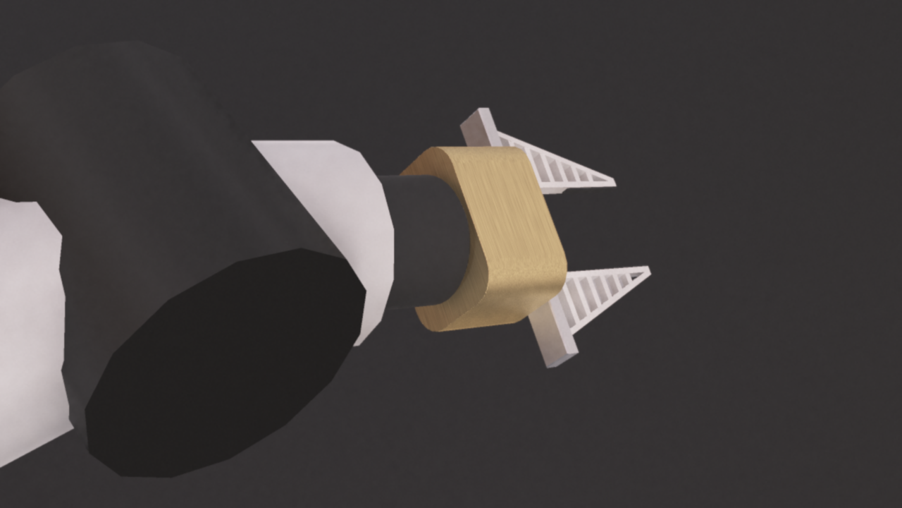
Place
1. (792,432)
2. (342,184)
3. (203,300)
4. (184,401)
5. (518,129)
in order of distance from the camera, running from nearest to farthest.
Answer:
(203,300) < (184,401) < (342,184) < (792,432) < (518,129)

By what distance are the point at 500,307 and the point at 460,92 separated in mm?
1300

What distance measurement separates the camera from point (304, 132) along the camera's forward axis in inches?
68.81

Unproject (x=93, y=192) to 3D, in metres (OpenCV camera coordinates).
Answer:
(-0.105, -0.018, 0.390)

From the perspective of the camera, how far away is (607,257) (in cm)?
161.2

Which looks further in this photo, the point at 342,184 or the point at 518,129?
the point at 518,129

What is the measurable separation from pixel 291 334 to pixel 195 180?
5.7cm

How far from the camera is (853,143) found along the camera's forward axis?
170.4 centimetres

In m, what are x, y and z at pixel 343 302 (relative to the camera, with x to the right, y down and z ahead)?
(-0.034, 0.015, 0.420)

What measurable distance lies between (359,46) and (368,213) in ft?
4.666

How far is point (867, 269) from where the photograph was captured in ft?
5.211

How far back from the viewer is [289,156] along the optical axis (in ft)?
1.454

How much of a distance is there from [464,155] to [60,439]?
1110 millimetres

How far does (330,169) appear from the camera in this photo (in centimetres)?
44.7

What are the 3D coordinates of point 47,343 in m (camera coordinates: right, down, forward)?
(-0.116, 0.026, 0.382)

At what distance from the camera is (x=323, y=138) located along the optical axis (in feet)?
5.709

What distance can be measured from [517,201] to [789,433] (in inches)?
41.00

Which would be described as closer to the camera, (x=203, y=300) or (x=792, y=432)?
(x=203, y=300)

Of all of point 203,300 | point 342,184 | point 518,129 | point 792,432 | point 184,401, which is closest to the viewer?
point 203,300

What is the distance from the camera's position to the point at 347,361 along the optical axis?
1538mm

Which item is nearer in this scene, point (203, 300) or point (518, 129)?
point (203, 300)

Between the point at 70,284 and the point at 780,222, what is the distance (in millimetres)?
1354

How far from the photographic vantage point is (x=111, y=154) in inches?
15.69
